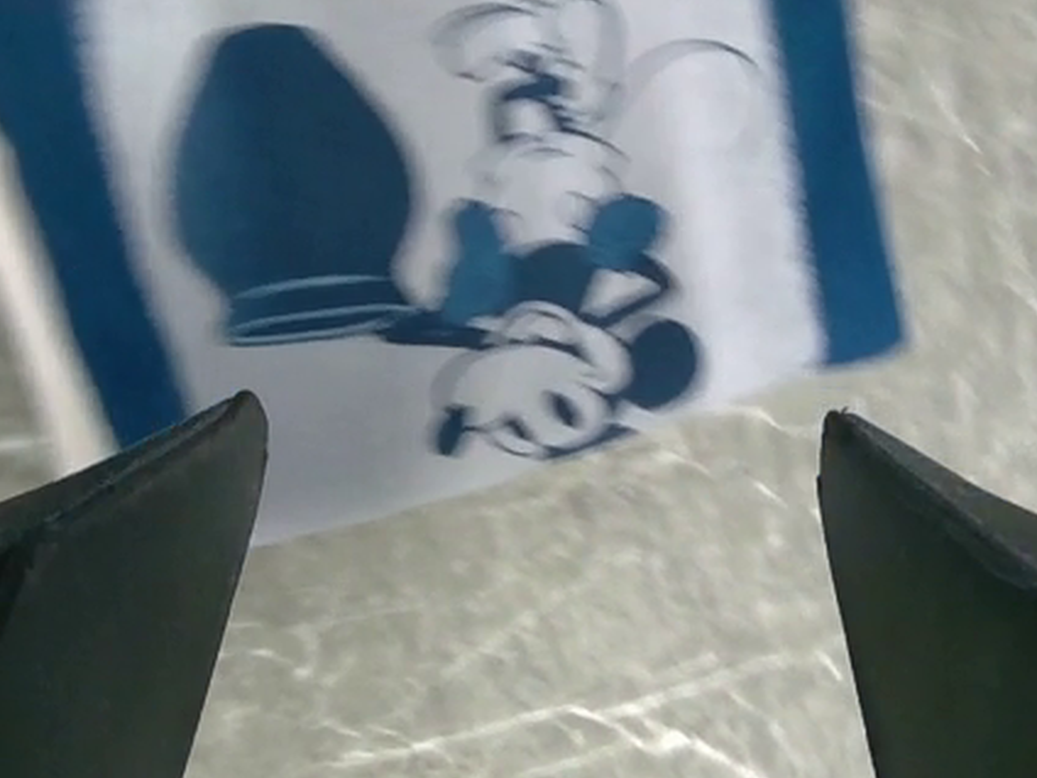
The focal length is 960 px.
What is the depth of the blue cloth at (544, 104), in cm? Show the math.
True size ≈ 22.4 cm
Opposite edges: (9, 133), (854, 88)
Size in the image = √((854 - 9)² + (133 - 88)²) = 846 px
Depth = focal length × true size / size in the image = 960 × 22.4 / 846 = 25.4 cm
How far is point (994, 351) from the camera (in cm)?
51.1
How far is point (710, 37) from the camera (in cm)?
26.1
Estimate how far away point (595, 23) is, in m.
0.250
